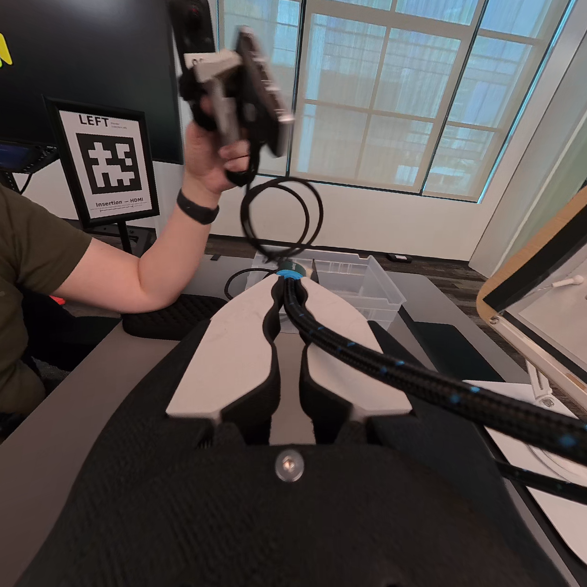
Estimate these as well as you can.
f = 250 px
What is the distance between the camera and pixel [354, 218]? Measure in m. Estimated at 2.908 m.
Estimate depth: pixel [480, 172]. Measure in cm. Around 275.6 cm.
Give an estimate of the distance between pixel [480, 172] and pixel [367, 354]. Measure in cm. Estimated: 365.8 cm.
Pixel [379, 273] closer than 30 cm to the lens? no
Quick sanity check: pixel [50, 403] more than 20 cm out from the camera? yes
